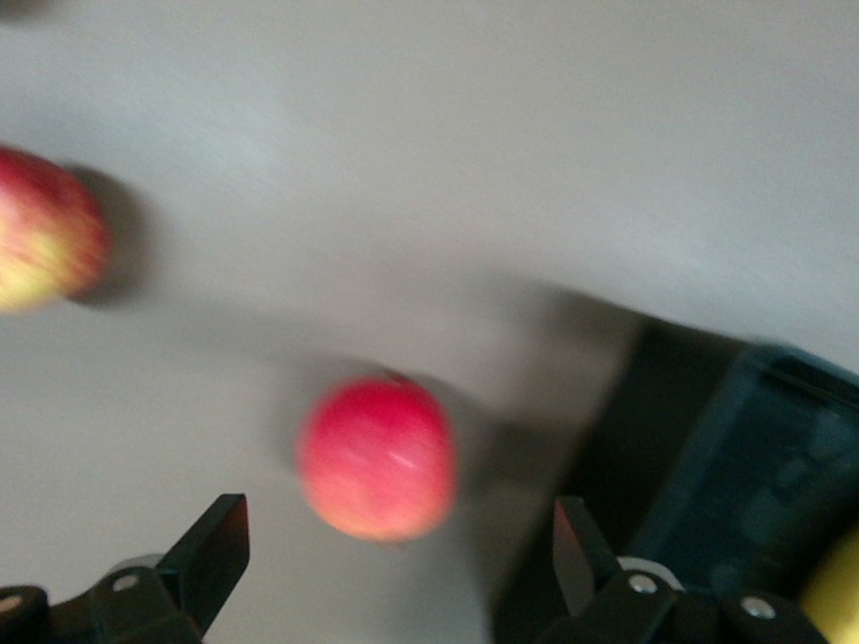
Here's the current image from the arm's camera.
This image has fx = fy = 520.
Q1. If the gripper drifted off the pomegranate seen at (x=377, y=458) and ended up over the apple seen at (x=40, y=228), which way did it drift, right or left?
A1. Left

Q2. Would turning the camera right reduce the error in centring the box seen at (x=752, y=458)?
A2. Yes

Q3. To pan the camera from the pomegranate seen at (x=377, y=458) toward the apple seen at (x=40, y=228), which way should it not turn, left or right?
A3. Right

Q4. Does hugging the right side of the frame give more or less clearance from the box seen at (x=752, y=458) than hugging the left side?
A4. Less

